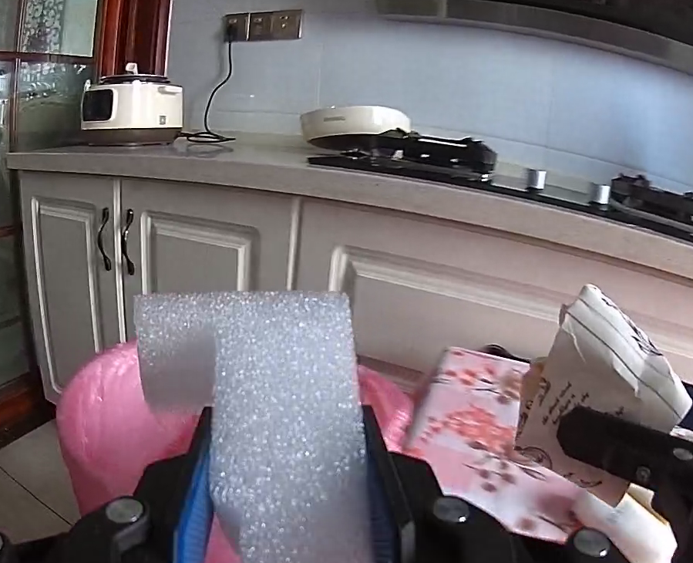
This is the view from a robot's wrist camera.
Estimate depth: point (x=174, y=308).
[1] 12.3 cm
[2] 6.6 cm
1
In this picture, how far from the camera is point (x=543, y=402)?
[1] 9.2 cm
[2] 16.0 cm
2
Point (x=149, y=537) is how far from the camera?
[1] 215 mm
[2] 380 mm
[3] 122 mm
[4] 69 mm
4
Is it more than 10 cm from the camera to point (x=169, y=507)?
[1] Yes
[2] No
2
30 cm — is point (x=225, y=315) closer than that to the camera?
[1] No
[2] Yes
2
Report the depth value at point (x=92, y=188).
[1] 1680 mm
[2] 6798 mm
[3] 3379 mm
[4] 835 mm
4
